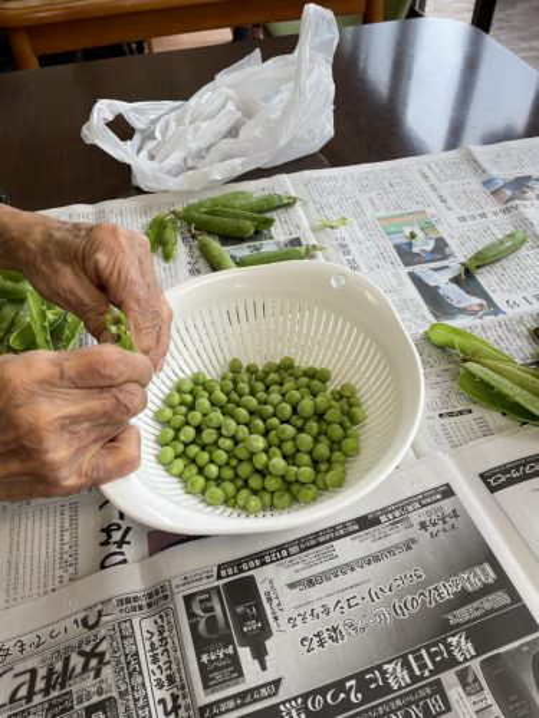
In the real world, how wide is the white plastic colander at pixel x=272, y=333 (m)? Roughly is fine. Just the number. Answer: 0.21
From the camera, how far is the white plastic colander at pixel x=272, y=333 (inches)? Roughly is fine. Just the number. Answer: 21
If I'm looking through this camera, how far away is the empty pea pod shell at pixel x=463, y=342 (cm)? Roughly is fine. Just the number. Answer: 51
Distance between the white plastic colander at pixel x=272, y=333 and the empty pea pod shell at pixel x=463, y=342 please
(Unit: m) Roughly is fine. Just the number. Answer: 0.12
